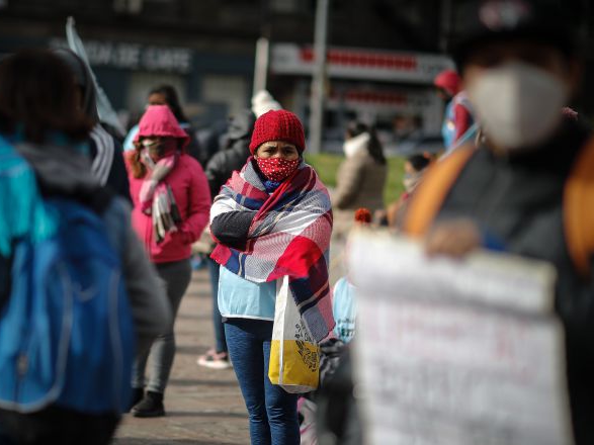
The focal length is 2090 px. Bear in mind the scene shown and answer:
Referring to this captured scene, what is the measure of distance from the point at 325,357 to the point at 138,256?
4.35 meters

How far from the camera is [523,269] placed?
14.3 ft

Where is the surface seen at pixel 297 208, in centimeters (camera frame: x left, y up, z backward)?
(0, 6, -963)

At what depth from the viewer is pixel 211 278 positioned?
15.1m

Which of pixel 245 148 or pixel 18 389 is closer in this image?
pixel 18 389

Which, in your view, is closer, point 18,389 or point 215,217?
point 18,389

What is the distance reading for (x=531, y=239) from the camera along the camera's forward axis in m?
4.53

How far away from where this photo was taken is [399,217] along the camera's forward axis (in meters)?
5.24

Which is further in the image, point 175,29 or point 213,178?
point 175,29

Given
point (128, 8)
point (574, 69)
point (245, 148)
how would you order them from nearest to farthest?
1. point (574, 69)
2. point (245, 148)
3. point (128, 8)

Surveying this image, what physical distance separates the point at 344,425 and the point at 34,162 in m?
1.06

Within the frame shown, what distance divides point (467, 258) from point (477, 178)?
15.2 inches

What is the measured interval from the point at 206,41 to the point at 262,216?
184 ft

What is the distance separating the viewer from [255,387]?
374 inches

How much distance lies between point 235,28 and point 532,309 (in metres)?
61.5

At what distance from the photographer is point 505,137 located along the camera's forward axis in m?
4.61

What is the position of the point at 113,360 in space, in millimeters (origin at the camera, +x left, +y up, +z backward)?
(473, -357, -5380)

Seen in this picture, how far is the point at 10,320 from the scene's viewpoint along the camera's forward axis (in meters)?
5.24

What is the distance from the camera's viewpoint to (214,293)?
1501cm

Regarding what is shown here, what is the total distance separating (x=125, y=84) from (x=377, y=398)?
59.4 m

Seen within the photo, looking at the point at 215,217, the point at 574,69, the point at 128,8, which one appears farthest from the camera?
the point at 128,8

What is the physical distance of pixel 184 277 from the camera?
41.8ft

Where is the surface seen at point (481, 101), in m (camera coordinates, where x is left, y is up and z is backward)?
(-0.41, 0.27, -4.69)
